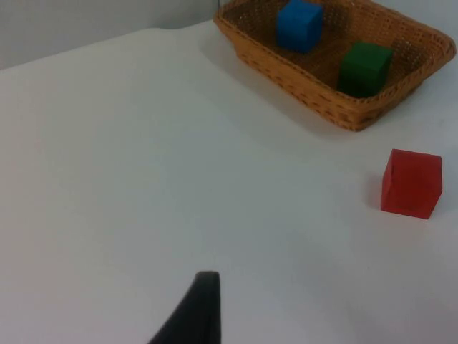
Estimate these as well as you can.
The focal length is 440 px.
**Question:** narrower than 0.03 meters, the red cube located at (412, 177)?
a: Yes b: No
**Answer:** b

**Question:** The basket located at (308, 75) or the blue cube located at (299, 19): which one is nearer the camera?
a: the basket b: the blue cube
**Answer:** a

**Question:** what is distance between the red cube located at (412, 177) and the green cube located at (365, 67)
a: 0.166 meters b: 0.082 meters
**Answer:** a

